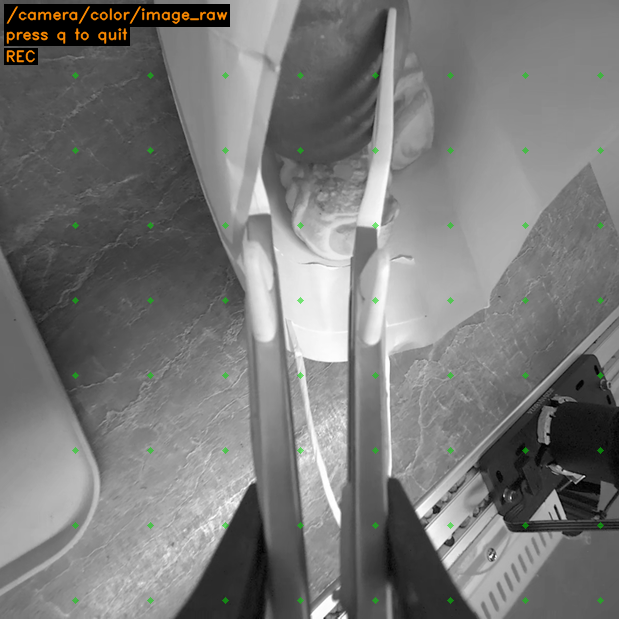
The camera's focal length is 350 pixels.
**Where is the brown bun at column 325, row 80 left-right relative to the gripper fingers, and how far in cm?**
Right: 0.5 cm.

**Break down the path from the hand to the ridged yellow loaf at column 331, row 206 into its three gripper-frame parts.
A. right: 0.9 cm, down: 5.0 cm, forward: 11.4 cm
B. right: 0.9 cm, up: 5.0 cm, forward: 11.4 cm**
B.

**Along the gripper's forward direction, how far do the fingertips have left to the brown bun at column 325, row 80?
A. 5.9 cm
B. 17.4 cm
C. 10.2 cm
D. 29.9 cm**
C.

